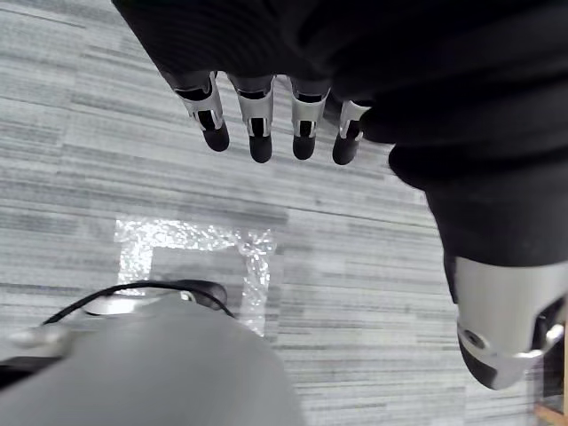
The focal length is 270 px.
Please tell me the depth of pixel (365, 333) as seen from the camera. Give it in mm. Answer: Roughly 702 mm.
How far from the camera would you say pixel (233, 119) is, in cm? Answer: The depth is 66.8 cm.
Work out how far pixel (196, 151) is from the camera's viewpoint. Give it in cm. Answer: It's roughly 63.8 cm from the lens.
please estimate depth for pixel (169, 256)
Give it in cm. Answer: Roughly 58.9 cm from the viewpoint.
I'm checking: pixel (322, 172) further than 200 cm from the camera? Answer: no
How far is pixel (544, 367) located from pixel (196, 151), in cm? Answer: roughly 122.6 cm
